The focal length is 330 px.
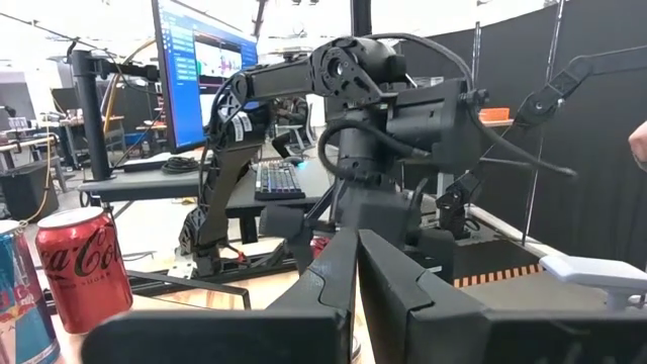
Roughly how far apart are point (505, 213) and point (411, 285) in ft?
10.21

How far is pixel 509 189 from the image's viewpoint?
2.70 meters

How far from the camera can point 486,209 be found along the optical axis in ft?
9.83

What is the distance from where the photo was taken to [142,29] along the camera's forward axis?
4063 mm

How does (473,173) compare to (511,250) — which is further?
(511,250)

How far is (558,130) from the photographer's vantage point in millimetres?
2234

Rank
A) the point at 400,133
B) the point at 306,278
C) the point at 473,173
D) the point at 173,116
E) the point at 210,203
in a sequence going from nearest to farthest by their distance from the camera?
the point at 306,278, the point at 400,133, the point at 210,203, the point at 473,173, the point at 173,116

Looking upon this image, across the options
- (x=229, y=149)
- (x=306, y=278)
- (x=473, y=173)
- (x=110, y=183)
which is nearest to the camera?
(x=306, y=278)

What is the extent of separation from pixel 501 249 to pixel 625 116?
1.07 metres

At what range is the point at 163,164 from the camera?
1.15m

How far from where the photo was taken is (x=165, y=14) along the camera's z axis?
2.776 feet

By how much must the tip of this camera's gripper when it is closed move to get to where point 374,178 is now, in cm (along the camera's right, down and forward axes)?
(3.4, -2.5, 19.0)

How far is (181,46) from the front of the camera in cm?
91.4

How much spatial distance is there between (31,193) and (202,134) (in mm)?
3697

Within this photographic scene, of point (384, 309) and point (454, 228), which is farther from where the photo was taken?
point (454, 228)

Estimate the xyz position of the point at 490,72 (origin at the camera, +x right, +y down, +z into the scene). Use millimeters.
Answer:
(1393, -955, 2755)

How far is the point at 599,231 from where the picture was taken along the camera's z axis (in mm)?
2013

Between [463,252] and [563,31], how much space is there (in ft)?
5.24

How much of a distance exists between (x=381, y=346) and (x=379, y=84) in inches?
10.96

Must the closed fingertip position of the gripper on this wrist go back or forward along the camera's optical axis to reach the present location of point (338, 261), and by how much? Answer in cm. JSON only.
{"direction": "back", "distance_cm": 3.0}

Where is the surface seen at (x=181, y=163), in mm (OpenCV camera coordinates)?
(-489, -73, 1101)

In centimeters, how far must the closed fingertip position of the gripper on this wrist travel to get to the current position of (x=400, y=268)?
3.5

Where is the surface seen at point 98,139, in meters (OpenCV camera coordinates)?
(-0.713, -0.144, 1.015)

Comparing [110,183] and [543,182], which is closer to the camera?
[110,183]

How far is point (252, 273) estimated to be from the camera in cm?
70.0

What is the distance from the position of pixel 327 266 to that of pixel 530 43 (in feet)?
9.60

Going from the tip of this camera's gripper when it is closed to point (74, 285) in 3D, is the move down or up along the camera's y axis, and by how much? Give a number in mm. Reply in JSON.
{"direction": "down", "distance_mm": 79}
